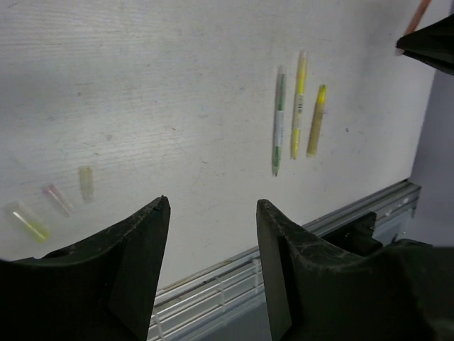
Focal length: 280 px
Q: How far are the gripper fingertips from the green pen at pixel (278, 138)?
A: The fingertips are 25 cm from the green pen at pixel (278, 138).
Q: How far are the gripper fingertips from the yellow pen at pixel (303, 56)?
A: The fingertips are 29 cm from the yellow pen at pixel (303, 56).
